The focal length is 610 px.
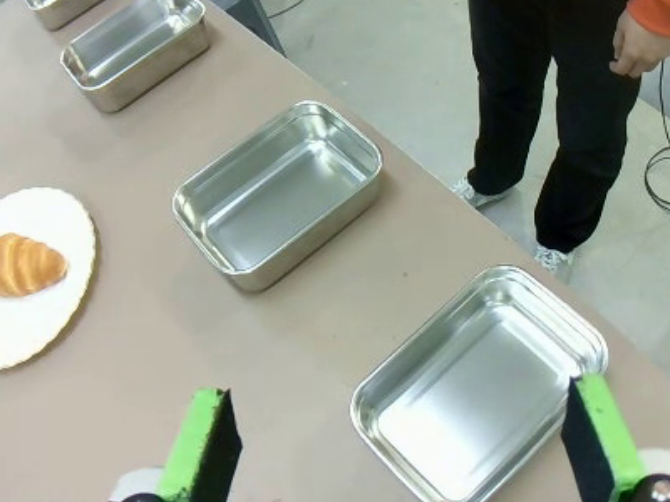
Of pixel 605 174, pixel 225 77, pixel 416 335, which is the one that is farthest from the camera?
pixel 605 174

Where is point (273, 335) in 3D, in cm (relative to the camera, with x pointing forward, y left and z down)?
(53.2, 5.4, 7.5)

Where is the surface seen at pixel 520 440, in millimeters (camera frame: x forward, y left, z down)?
(447, -144, 151)

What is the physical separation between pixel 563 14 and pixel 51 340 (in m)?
0.80

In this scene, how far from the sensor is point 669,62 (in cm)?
171.1

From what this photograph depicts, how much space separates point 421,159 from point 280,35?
0.77m

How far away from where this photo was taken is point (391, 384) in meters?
0.46

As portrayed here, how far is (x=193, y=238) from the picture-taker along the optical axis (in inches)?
21.36

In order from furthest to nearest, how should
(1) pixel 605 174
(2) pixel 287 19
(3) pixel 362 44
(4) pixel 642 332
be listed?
(2) pixel 287 19 > (3) pixel 362 44 > (4) pixel 642 332 > (1) pixel 605 174

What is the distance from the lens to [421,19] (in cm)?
199.9

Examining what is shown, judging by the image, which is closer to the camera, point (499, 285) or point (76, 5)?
point (499, 285)

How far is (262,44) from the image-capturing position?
0.72m

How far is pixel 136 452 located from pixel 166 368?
0.269ft

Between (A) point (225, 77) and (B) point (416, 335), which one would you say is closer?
(B) point (416, 335)

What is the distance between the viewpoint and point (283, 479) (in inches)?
18.39

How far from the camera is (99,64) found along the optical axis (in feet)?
2.46

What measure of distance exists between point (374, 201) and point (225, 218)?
0.15 m

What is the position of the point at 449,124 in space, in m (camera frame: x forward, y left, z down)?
(1.753, -0.340, -0.377)

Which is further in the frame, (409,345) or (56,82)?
(56,82)

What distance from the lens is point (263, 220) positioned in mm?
595

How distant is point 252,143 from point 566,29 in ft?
1.80

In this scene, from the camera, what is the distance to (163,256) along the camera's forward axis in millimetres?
593

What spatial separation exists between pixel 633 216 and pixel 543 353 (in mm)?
1183
